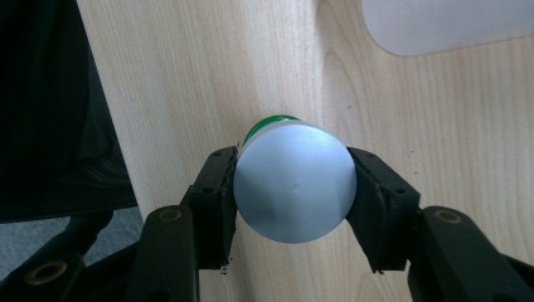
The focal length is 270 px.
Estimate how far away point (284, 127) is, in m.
0.085
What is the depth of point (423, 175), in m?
0.175
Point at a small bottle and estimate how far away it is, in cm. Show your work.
Location: (295, 169)
Edges: (238, 159), (350, 206)
Size in pixels = √((350 − 238)² + (206 − 159)²) = 121 px
True size ≈ 4.0 cm
Distance = focal length × true size / size in pixels = 270 × 4.0 / 121 = 8.9 cm
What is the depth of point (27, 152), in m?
0.244
